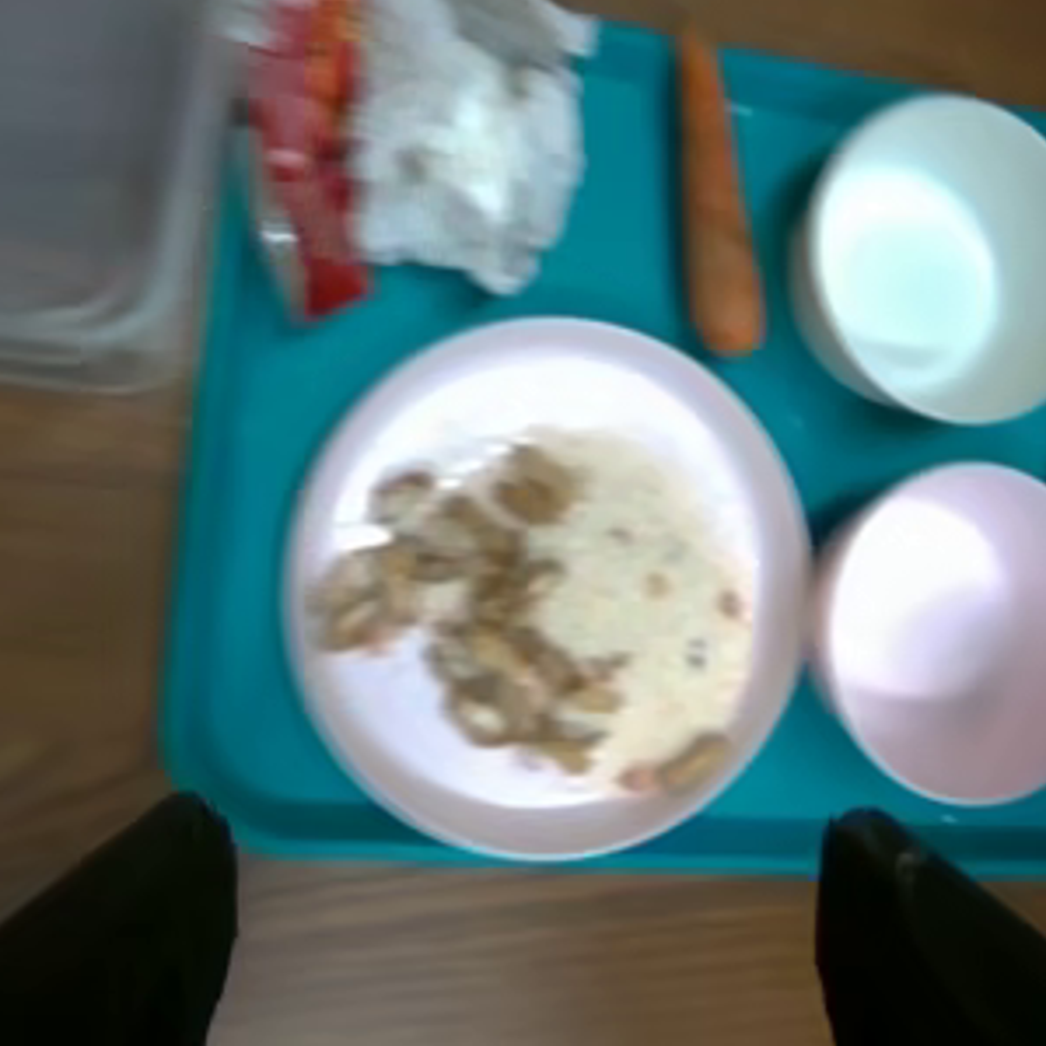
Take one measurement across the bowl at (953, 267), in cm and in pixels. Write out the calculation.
True span ≈ 11.5 cm
Opposite edges: (906, 409), (1004, 113)
Span in the image = √((1004 − 906)² + (409 − 113)²) = 312 px
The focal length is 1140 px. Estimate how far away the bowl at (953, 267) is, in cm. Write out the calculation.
Depth = focal length × true span / span in the image = 1140 × 11.5 / 312 = 42.0 cm
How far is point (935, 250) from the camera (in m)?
0.45
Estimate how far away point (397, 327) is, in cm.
40.7
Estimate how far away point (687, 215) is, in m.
0.42
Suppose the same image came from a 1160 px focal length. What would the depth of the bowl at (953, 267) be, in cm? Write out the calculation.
Depth = focal length × true span / span in the image = 1160 × 11.5 / 312 = 42.8 cm
